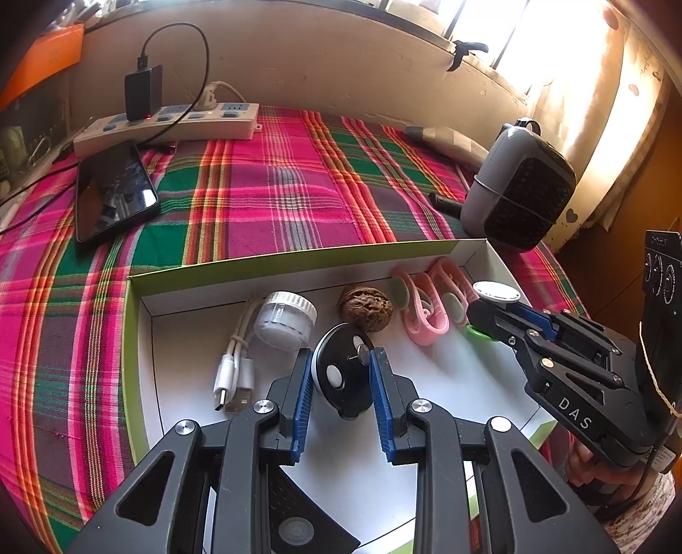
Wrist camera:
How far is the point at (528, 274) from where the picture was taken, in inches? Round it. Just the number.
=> 10
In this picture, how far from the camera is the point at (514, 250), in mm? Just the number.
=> 257
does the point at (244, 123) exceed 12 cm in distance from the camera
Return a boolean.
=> true
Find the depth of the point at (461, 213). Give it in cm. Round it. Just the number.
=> 25
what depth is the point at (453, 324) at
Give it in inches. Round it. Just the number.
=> 7
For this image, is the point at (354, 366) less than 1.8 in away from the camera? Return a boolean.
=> false
